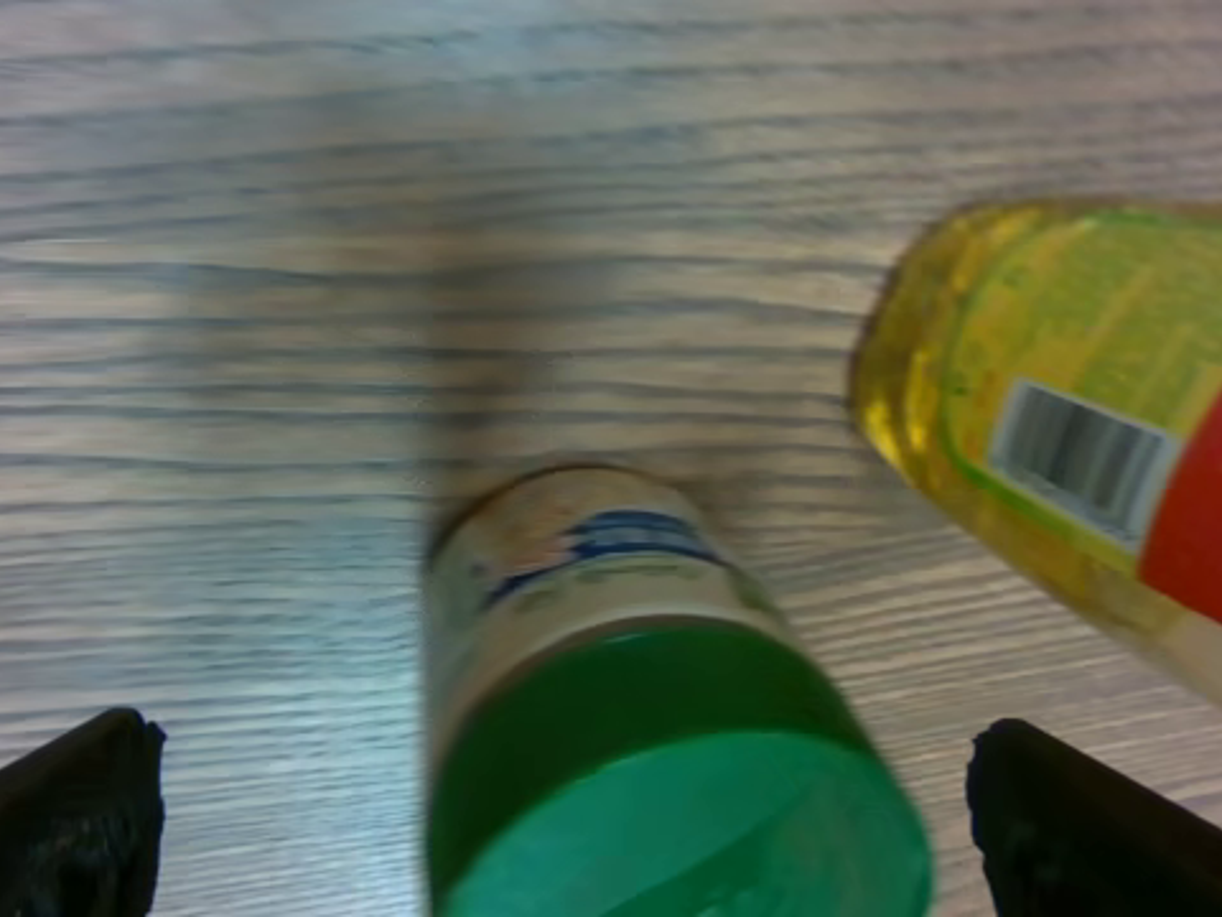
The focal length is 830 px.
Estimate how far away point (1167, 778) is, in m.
0.237
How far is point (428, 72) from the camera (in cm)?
13.9
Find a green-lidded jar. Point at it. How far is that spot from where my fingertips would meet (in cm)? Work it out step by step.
Where the fingertips would meet: pixel (587, 757), depth ≈ 9.5 cm
Green-lidded jar: pixel (665, 785), depth ≈ 9.2 cm
Forward = object depth − fingertip depth = 9.2 − 9.5 = -0.3 cm
Right of the fingertips ≈ 0.9 cm
Down from the fingertips ≈ 0.2 cm
Straight-line distance = √(forward² + right² + down²) = √((-0.3)² + 0.9² + 0.2²) = 1.0 cm
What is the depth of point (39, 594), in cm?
15.6
